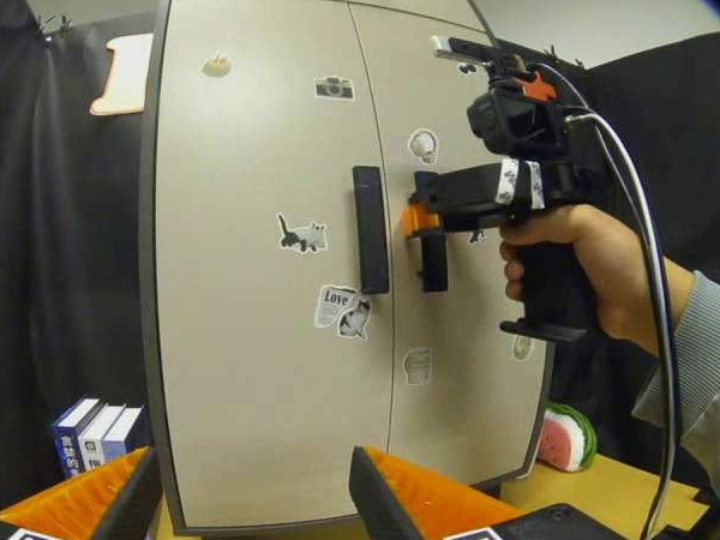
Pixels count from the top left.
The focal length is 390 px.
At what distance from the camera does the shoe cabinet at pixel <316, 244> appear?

0.384 meters

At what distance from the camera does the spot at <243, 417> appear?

0.355 meters

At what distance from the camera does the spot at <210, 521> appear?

0.339 meters

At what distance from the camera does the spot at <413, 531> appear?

0.082 meters

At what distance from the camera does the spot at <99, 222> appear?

0.645 meters

